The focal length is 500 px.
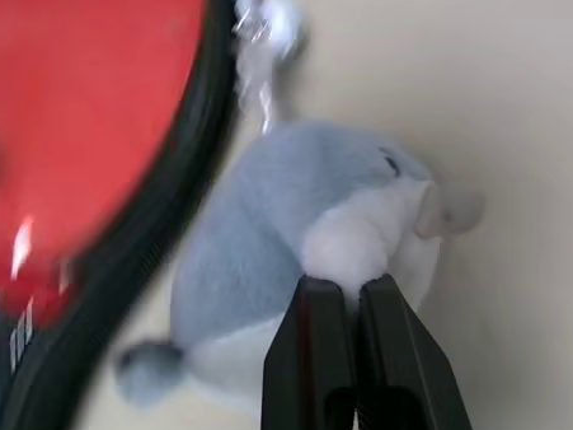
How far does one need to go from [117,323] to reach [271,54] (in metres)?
0.125

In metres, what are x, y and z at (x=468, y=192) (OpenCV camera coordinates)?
(0.074, -0.009, 0.199)

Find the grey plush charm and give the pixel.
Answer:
(294, 230)

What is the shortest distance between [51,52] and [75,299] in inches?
3.89

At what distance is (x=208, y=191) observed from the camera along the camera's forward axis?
0.693 ft

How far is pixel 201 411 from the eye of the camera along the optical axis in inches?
8.03

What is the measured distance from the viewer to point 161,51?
0.205m

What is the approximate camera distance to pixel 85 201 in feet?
0.672

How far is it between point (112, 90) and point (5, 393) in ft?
0.418

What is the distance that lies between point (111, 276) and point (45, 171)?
0.049m

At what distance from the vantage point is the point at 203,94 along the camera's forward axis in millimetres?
204

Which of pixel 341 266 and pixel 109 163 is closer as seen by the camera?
pixel 341 266

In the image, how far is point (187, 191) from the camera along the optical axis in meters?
0.206

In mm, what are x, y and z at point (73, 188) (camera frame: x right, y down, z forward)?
(-84, -10, 206)

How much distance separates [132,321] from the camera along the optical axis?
210 mm

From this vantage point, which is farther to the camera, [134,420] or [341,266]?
[134,420]

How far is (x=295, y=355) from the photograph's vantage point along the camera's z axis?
0.092 meters
